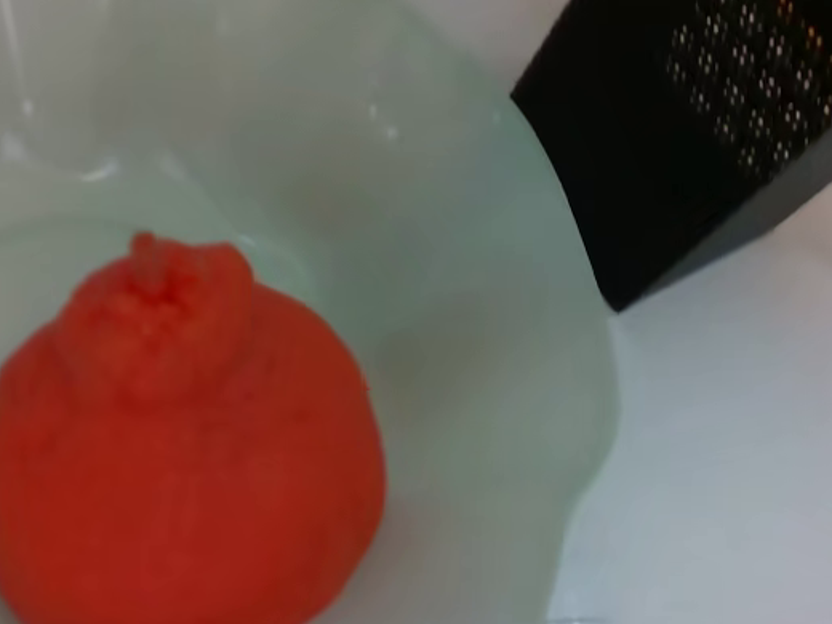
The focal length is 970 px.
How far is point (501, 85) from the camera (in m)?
0.31
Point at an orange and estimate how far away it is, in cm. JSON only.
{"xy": [173, 479], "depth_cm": 16.7}
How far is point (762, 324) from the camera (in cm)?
30.2
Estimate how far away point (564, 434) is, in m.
0.20
